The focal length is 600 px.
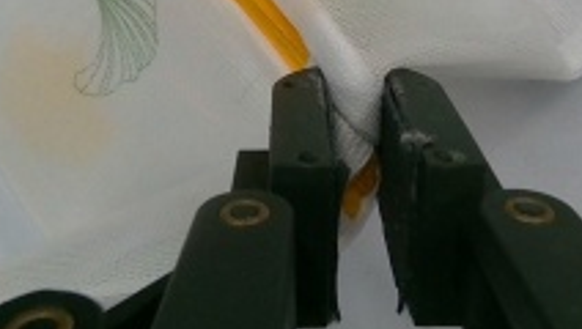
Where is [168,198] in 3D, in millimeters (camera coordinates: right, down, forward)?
(-35, 9, 175)

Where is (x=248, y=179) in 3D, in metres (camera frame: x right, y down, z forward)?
(-0.006, 0.002, 0.090)

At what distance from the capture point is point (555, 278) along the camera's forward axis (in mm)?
61

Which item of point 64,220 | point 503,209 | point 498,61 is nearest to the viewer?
point 503,209

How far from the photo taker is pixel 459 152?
0.257 feet

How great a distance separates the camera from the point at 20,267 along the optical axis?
0.182 metres

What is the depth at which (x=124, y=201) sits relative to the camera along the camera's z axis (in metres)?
0.181

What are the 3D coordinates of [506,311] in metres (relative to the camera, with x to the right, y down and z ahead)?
(0.023, 0.016, 0.066)

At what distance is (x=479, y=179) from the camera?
0.076 m

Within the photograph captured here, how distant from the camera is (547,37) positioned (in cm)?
14.4

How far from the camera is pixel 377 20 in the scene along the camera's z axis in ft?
0.397

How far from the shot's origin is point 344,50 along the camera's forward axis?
0.364ft

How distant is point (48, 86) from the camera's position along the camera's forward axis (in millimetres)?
192

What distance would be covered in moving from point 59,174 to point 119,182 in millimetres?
20

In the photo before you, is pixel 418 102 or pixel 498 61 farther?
pixel 498 61

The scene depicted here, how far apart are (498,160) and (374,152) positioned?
0.167ft

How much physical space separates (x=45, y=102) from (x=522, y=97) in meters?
0.143

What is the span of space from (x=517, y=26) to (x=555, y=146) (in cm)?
3.1

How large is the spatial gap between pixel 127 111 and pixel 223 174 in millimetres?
38

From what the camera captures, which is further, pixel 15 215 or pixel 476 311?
pixel 15 215

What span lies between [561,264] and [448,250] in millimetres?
18

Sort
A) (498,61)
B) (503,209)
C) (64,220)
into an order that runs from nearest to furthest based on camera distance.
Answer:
1. (503,209)
2. (498,61)
3. (64,220)
